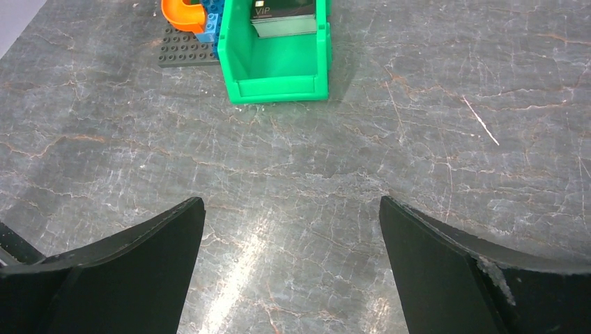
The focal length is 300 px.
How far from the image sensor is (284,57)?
0.41 meters

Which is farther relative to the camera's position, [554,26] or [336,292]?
[554,26]

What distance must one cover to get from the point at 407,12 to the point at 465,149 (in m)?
0.20

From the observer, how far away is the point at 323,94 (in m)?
0.34

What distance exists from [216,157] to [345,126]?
0.545 feet

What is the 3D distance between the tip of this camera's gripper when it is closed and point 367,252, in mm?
200

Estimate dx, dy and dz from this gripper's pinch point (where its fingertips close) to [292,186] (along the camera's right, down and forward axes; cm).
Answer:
(-0.1, 0.4, 20.5)

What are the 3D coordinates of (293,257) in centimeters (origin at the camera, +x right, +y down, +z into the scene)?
(-0.1, 9.9, 33.1)

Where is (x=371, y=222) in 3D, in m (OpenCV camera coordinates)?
(0.084, 0.059, 0.327)

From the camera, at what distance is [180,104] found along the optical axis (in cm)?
41.8

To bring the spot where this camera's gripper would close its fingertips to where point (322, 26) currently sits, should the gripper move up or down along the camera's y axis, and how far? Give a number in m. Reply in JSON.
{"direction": "up", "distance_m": 0.167}

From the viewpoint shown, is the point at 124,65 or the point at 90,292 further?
the point at 124,65

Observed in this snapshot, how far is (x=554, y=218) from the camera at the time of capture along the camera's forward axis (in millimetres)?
296

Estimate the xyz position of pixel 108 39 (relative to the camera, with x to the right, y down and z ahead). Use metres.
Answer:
(-0.300, -0.208, 0.481)

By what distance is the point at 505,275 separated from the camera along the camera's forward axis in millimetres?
61

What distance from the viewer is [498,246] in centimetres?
8.4

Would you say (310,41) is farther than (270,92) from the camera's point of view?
Yes

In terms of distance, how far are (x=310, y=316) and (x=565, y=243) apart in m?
0.26

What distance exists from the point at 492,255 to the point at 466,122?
1.018 feet

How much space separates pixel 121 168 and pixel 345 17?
36.7cm

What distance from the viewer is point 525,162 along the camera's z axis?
0.32 meters

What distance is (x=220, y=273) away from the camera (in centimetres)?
34.1

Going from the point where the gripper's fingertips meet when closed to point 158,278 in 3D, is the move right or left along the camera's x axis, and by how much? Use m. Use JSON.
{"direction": "left", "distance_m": 0.044}

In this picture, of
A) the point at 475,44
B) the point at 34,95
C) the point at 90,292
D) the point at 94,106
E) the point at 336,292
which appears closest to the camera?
the point at 90,292

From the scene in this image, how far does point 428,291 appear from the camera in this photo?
0.10m

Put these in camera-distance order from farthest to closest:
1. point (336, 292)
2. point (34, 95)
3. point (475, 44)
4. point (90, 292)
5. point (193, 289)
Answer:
point (34, 95) > point (475, 44) > point (193, 289) > point (336, 292) > point (90, 292)

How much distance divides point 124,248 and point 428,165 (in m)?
0.32
